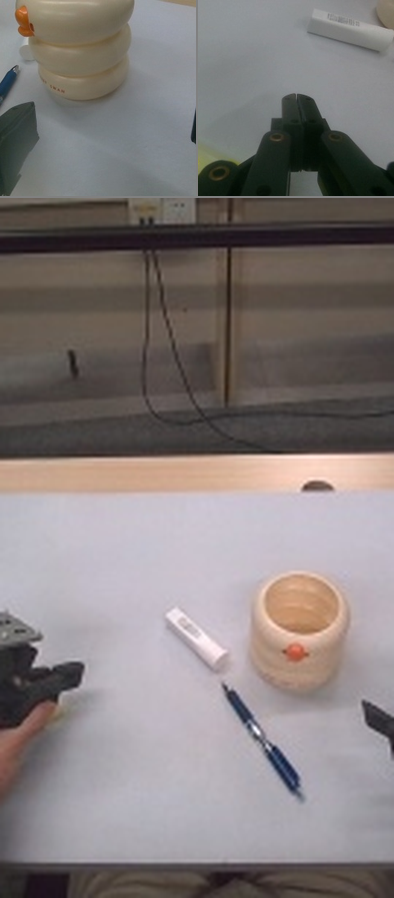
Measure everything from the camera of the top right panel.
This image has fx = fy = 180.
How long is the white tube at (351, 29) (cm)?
8.8
